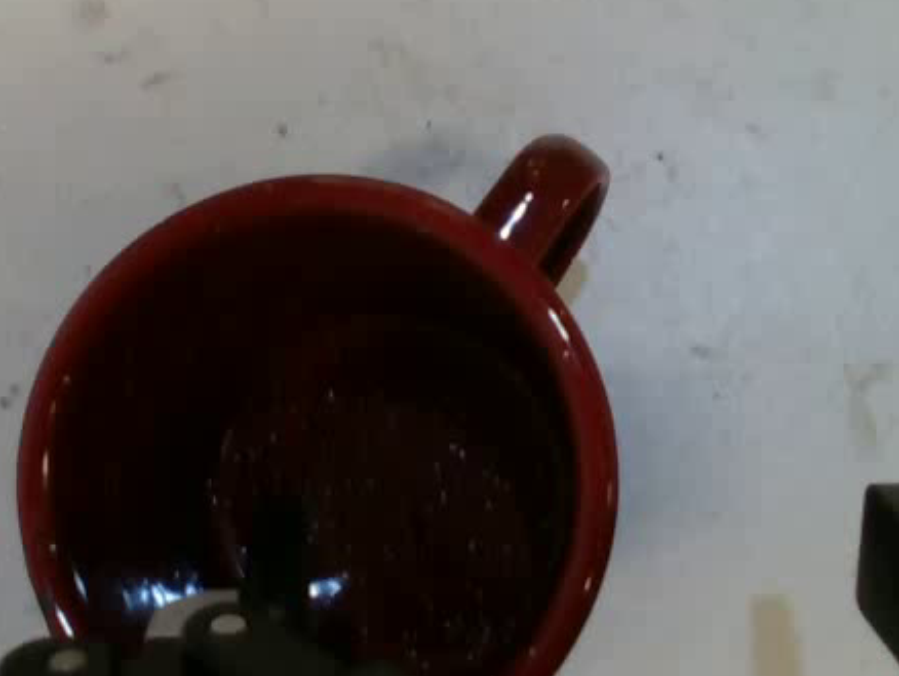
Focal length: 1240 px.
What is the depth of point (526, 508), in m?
0.276
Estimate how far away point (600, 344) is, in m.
0.283
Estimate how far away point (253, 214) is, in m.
0.218
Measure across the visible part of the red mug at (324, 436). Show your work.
Real size ≈ 9.9 cm
Opposite edges: (21, 447), (611, 426)
Size in pixels = √((611 − 21)² + (447 − 426)²) = 590 px
